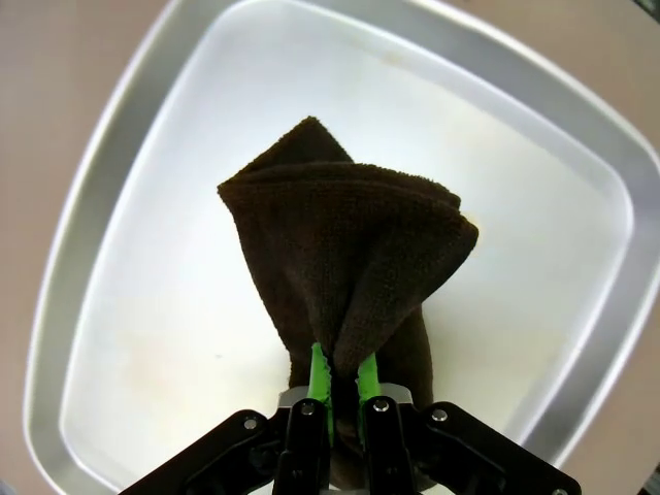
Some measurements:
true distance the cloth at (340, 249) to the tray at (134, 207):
13 cm.
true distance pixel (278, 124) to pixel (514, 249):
13 cm.
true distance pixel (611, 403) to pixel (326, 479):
21 cm.
